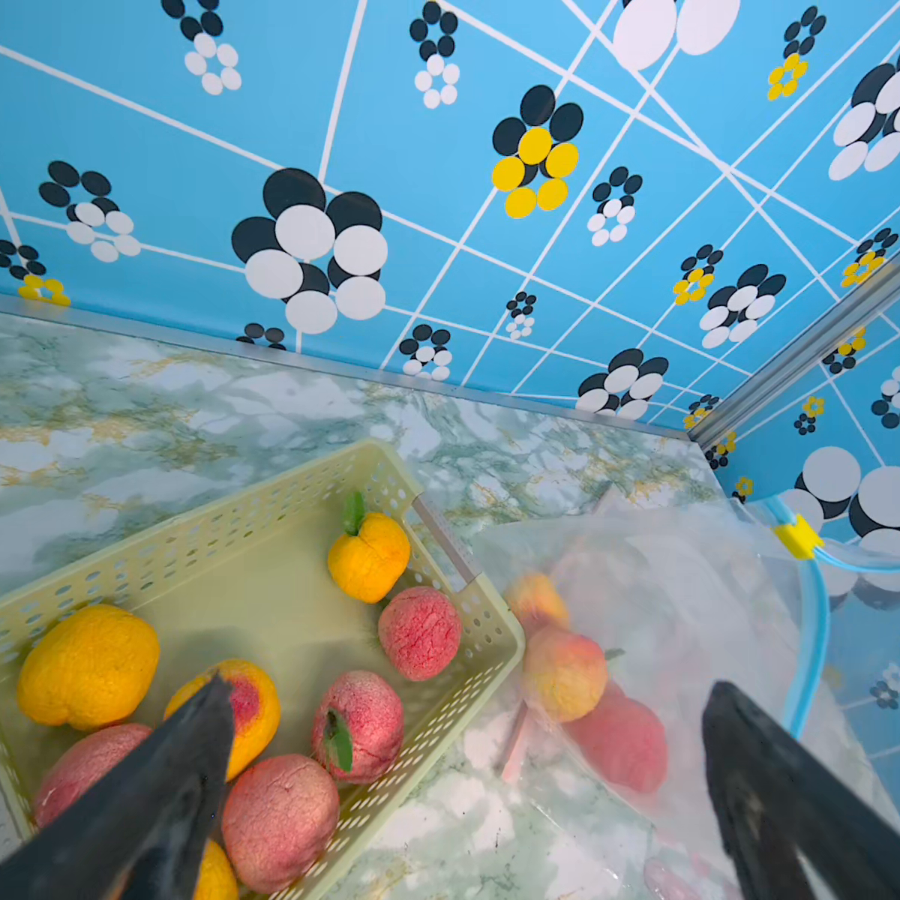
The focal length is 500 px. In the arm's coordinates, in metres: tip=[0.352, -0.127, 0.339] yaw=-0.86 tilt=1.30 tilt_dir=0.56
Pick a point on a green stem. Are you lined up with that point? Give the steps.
Green stem: pixel (355, 514)
Spot straight below the gripper: (200, 885)
Error right in the picture ≈ 0.043 m
Error up in the picture ≈ 0.224 m
Picture right, in the arm's axes = (cos(yaw), sin(yaw)) = (cos(-0.86), sin(-0.86)) = (0.652, -0.758)
Picture up, in the arm's axes = (-sin(yaw), cos(yaw)) = (0.758, 0.652)
Move = error right × picture right + error up × picture up = 0.043 × (0.652, -0.758) + 0.224 × (0.758, 0.652) = (0.198, 0.113) m
New position = tip + move = (0.352, -0.127) + (0.198, 0.113) = (0.550, -0.014) m
Length of the move = √(0.198² + 0.113²) = 0.228 m
Lined up (within 0.02 m)? 0.228 ≥ 0.02, so no
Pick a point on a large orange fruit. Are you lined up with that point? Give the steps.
Large orange fruit: pixel (89, 666)
Spot straight below the gripper: (200, 885)
Error right in the picture ≈ -0.096 m
Error up in the picture ≈ 0.084 m
Picture right, in the arm's axes = (cos(yaw), sin(yaw)) = (cos(-0.86), sin(-0.86)) = (0.652, -0.758)
Picture up, in the arm's axes = (-sin(yaw), cos(yaw)) = (0.758, 0.652)
Move = error right × picture right + error up × picture up = -0.096 × (0.652, -0.758) + 0.084 × (0.758, 0.652) = (0.001, 0.128) m
New position = tip + move = (0.352, -0.127) + (0.001, 0.128) = (0.353, 0.001) m
Length of the move = √(0.001² + 0.128²) = 0.128 m
Lined up (within 0.02 m)? 0.128 ≥ 0.02, so no
